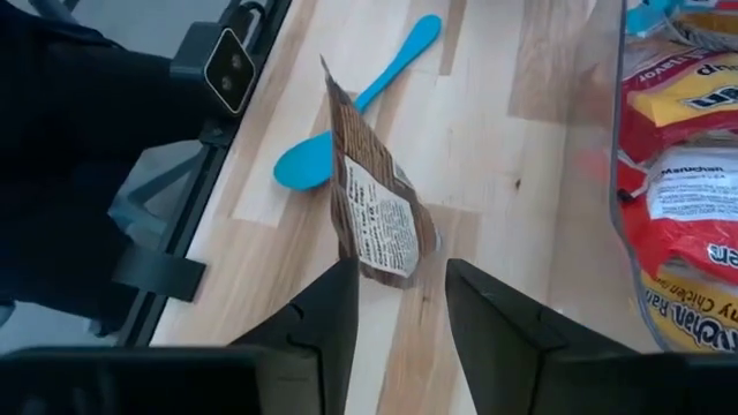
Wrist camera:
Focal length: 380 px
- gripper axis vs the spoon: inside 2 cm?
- no
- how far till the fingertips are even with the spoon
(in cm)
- Roughly 14.2 cm ahead of the tips.
